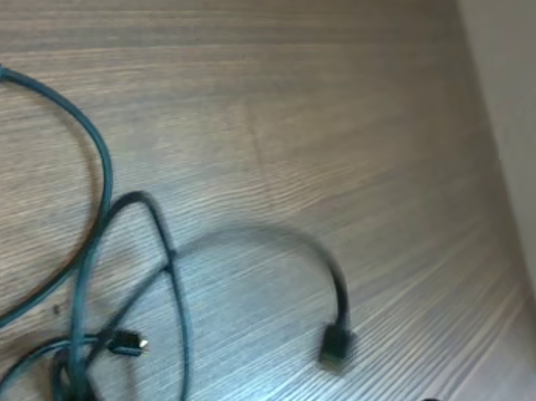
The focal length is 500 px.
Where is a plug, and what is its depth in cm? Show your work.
Position in the image: (336, 338)
Edges: (330, 368), (340, 326)
Size in pixels = √((340 - 330)² + (368 - 326)²) = 43 px
True size ≈ 3.8 cm
Distance from the camera = focal length · true size / size in pixels = 500 · 3.8 / 43 = 44.2 cm
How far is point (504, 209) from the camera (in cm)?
69.2
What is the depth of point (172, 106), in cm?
35.5
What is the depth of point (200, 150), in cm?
36.5
